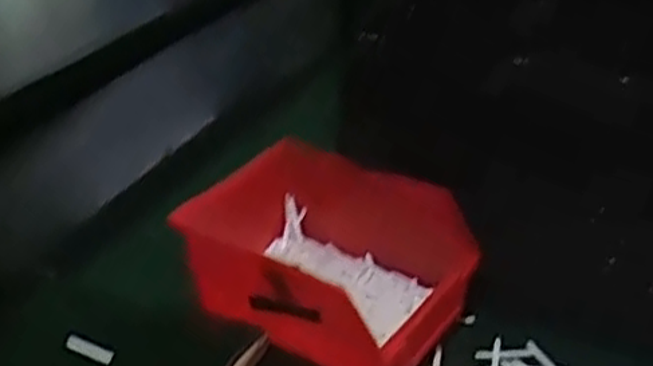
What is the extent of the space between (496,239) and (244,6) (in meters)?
0.528

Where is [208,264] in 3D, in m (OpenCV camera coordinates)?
(-0.065, 0.045, 0.483)

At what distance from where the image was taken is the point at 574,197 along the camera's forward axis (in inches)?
17.94

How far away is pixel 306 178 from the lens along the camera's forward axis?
54.4 centimetres

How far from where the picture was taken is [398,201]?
508 mm

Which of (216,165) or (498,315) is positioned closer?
(498,315)

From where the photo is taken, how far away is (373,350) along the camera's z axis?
0.430m

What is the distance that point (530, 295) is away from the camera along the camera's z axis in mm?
491

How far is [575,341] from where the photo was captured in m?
0.487

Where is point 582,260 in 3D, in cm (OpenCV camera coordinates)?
(14.0, 4.3, 46.7)

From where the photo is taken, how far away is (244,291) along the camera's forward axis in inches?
18.70

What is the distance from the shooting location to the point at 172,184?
0.872 meters

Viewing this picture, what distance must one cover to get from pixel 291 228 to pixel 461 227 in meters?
0.118

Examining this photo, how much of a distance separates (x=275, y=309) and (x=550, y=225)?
0.155 metres

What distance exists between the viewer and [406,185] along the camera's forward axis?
502 millimetres

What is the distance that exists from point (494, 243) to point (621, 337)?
91mm

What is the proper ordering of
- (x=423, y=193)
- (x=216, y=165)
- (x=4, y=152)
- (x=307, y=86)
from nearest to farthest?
(x=423, y=193), (x=307, y=86), (x=216, y=165), (x=4, y=152)

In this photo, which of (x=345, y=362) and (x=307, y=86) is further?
(x=307, y=86)

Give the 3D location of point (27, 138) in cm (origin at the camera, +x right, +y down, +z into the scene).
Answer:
(-35.8, -5.3, 106.9)

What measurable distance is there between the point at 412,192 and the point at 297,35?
309mm

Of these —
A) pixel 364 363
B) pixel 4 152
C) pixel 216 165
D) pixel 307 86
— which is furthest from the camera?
pixel 4 152

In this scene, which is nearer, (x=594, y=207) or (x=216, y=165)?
(x=594, y=207)

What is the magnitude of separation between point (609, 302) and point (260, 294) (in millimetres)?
194
